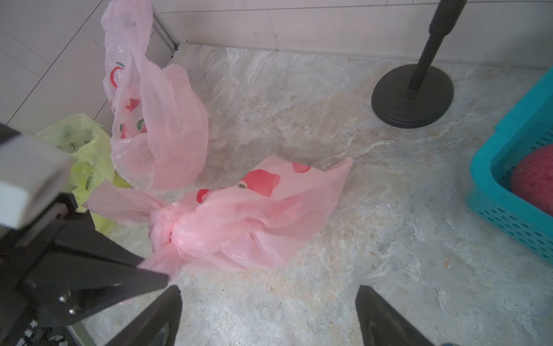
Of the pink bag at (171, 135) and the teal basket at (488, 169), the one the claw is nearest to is the teal basket.
